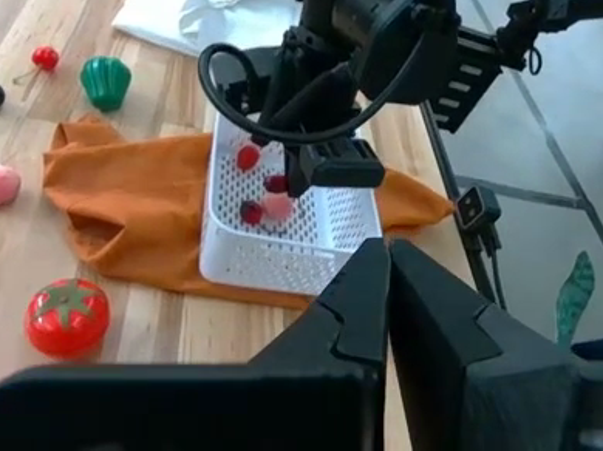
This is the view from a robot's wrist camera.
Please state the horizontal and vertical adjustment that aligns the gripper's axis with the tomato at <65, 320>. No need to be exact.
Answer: Move the gripper 20 centimeters left and 15 centimeters down.
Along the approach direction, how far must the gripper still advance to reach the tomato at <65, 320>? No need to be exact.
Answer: Estimated 19 centimeters.
